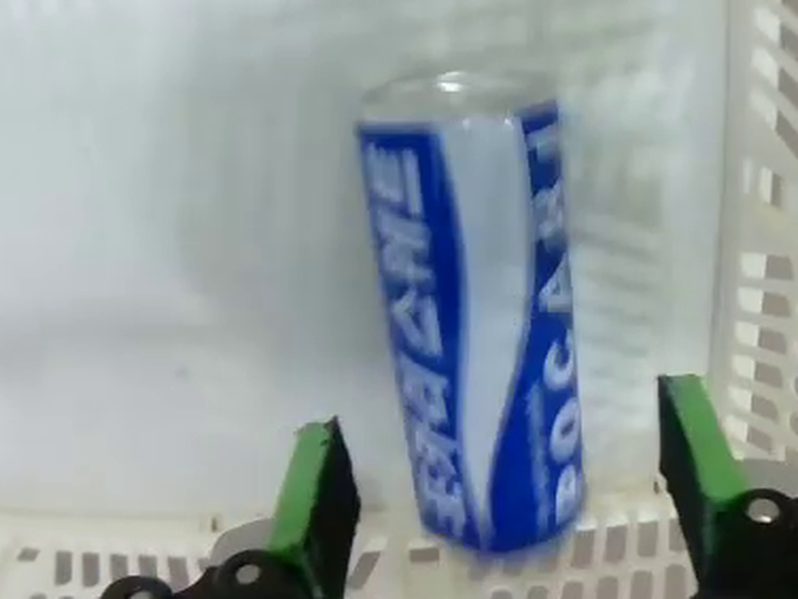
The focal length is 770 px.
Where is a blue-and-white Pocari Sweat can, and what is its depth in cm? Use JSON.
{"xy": [470, 300], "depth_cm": 18.8}
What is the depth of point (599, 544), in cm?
24.1
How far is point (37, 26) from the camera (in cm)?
20.0
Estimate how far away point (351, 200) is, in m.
0.23
